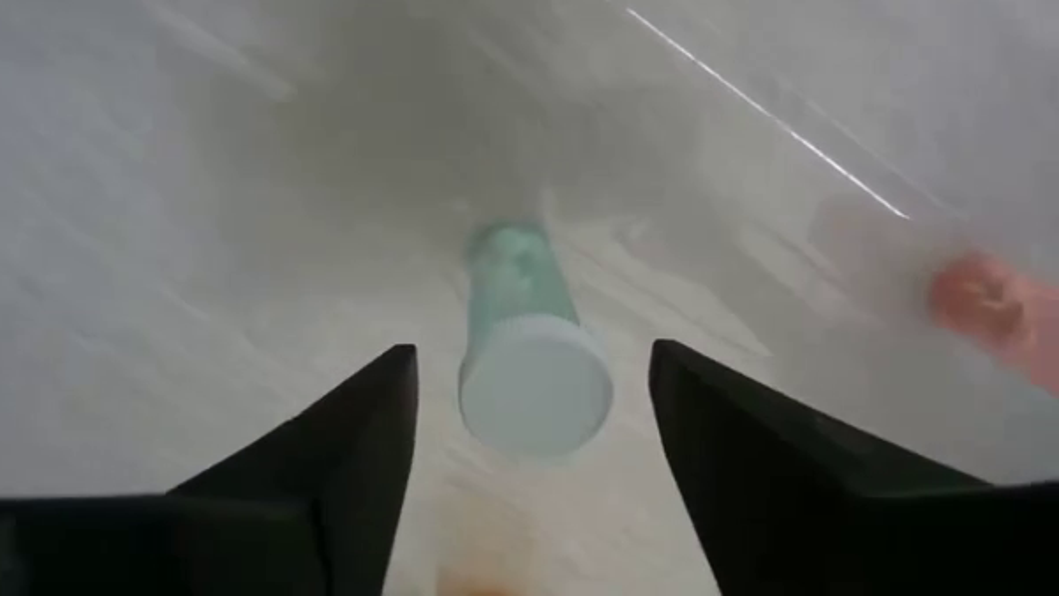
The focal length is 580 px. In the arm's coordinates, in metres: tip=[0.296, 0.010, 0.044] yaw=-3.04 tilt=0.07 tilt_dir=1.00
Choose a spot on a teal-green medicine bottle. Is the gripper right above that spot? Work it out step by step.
Teal-green medicine bottle: pixel (527, 353)
Going straight down, the gripper lands at: (547, 373)
Offset right in the picture ≈ -0.005 m
Offset up in the picture ≈ 0.014 m
Picture right, in the arm's axes = (cos(yaw), sin(yaw)) = (cos(-3.04), sin(-3.04)) = (-0.995, -0.101)
Picture up, in the arm's axes = (-sin(yaw), cos(yaw)) = (0.101, -0.995)
Move = offset right × picture right + offset up × picture up = -0.005 × (-0.995, -0.101) + 0.014 × (0.101, -0.995) = (0.006, -0.013) m
Target = tip + move = (0.296, 0.010) + (0.006, -0.013) = (0.302, -0.003) m
Length of the move = √(0.006² + (-0.013)²) = 0.014 m
Lined up (within 0.02 m)? 0.014 < 0.02, so yes
